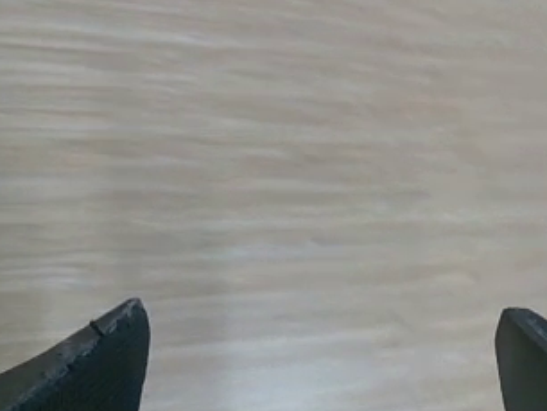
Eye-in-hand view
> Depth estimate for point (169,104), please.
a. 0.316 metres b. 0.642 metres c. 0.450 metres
a
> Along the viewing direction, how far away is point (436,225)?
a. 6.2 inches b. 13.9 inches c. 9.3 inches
b
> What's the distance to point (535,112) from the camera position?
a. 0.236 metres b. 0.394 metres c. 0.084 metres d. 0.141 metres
b
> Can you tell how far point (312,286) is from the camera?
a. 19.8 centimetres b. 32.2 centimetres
b
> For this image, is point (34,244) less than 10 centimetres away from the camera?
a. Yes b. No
b
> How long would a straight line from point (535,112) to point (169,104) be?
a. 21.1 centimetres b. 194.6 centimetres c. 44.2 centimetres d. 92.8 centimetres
a
